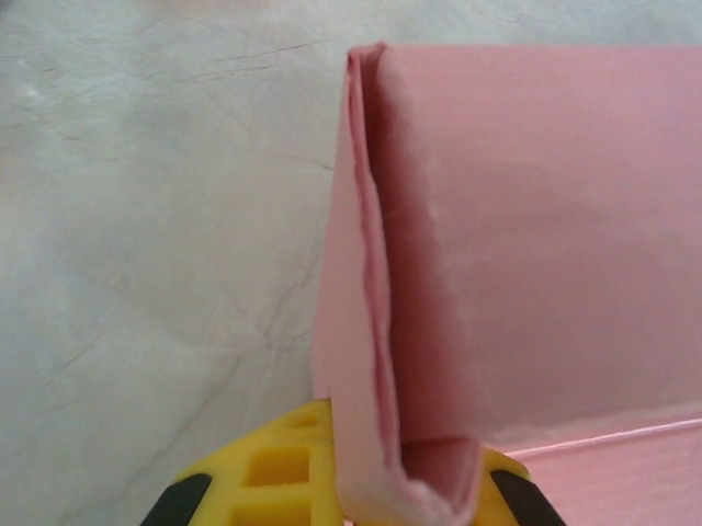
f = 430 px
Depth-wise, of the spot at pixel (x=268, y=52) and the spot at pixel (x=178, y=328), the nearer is the spot at pixel (x=178, y=328).
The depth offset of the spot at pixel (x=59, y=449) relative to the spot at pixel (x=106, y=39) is -4.2 cm.
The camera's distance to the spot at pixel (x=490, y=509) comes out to 5.5 cm.
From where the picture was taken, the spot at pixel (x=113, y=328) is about 13.1 cm away.
